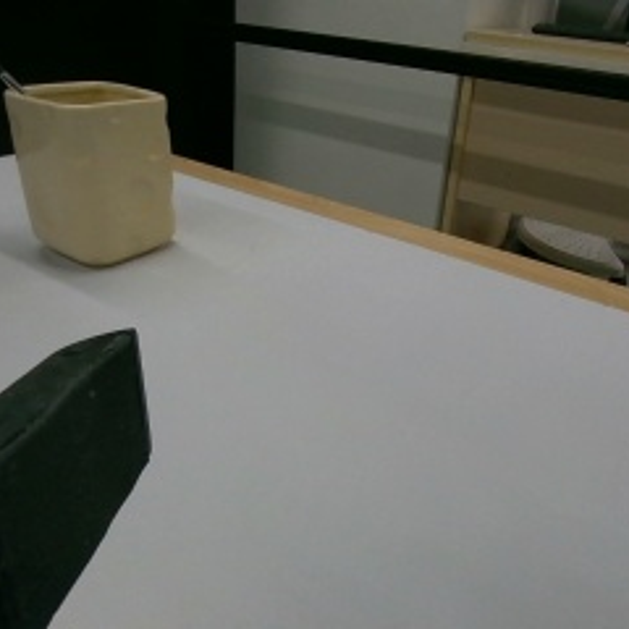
need width of the cup located at (90, 129)
=> 3.8 inches
what depth is the cup located at (90, 129) at
=> 13.7 inches
